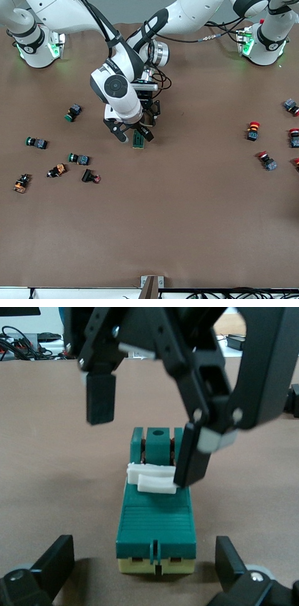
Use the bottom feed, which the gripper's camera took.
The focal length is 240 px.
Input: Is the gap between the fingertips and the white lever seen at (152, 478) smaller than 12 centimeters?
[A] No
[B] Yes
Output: B
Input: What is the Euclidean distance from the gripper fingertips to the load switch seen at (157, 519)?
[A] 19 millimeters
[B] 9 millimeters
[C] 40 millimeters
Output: C
